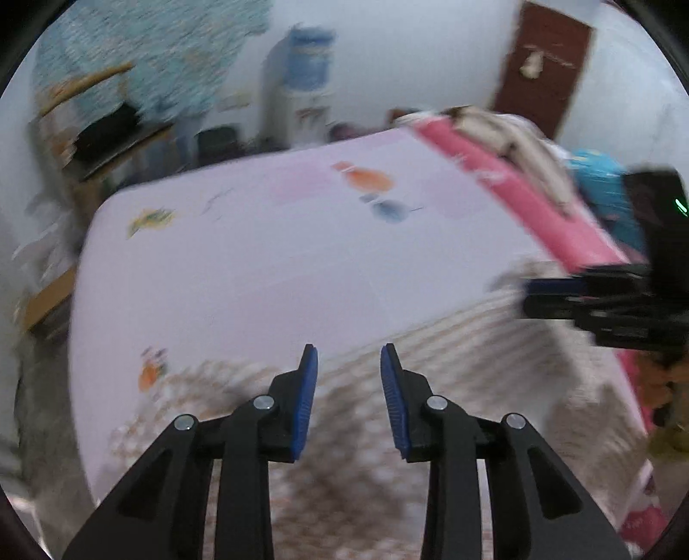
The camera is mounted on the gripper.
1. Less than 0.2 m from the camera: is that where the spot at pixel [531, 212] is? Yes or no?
No.
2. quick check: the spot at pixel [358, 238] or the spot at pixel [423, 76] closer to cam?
the spot at pixel [358, 238]
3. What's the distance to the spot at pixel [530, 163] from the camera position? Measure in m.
That's 0.382 m.
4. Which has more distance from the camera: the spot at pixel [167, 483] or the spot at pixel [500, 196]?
The spot at pixel [500, 196], by depth.
